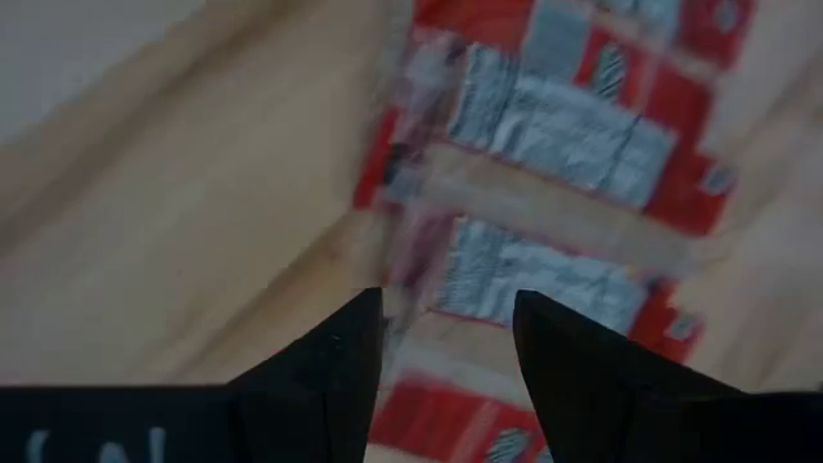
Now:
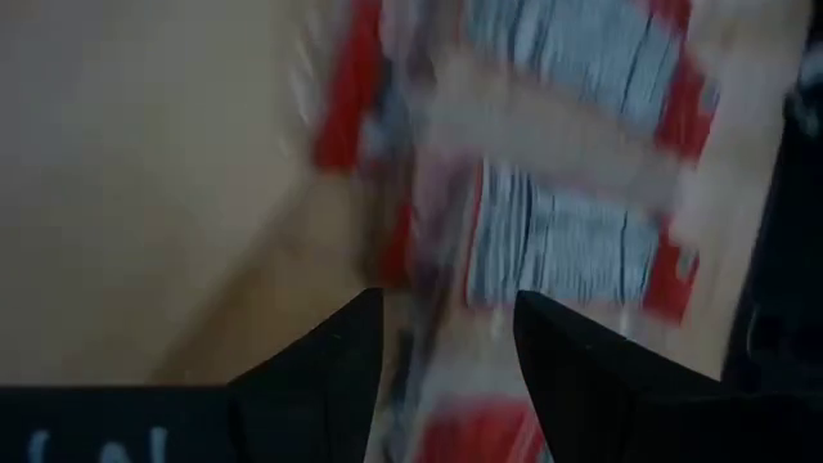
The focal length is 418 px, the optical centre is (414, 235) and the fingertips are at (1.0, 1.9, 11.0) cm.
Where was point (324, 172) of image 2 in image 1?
[359, 211]
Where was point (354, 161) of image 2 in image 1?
[371, 208]
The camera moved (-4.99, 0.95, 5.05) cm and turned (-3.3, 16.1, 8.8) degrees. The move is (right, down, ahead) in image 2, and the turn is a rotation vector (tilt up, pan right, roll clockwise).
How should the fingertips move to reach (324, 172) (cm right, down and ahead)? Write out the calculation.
Match in image 1: (359, 211)
Lens distortion: small
With the camera's turn undone = (359, 211) rotated by (3.3, -16.1, -8.8) degrees = (226, 203)
Parallax in x = 226 − 324 = -98 px
Pixels from centre = 226 − 414 = -188 px
Depth = (focal length × move right − pixels from centre × move ahead) ÷ parallax = (418 × (-4.99) − (-188) × 5.05) ÷ (-98) = (-2085.82 − (-949.4)) ÷ (-98) = -1136.42 ÷ (-98) = 11.6 cm
Right of the camera = (x − centre x) × depth ÷ focal length = (324 − 414) × 11.6 ÷ 418 = -2.5 cm
Down from the camera = (y − centre y) × depth ÷ focal length = (172 − 235) × 11.6 ÷ 418 = -1.7 cm
Offset = (right, down, depth) − fingertips = (-2.5, -1.7, 11.6) − (1.0, 1.9, 11.0) = (-3.5, -3.6, 0.6) cm
If I closed now, would that point be between the fingertips? no
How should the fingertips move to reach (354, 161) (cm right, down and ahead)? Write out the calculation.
Match in image 1: (371, 208)
Lens distortion: small
With the camera's turn undone = (371, 208) rotated by (3.3, -16.1, -8.8) degrees = (239, 198)
Parallax in x = 239 − 354 = -115 px
Pixels from centre = 239 − 414 = -175 px
Depth = (focal length × move right − pixels from centre × move ahead) ÷ parallax = (418 × (-4.99) − (-175) × 5.05) ÷ (-115) = (-2085.82 − (-883.75)) ÷ (-115) = -1202.07 ÷ (-115) = 10.5 cm
Right of the camera = (x − centre x) × depth ÷ focal length = (354 − 414) × 10.5 ÷ 418 = -1.5 cm
Down from the camera = (y − centre y) × depth ÷ focal length = (161 − 235) × 10.5 ÷ 418 = -1.9 cm
Offset = (right, down, depth) − fingertips = (-1.5, -1.9, 10.5) − (1.0, 1.9, 11.0) = (-2.5, -3.8, -0.5) cm
If I closed now, would that point be between the fingertips? no
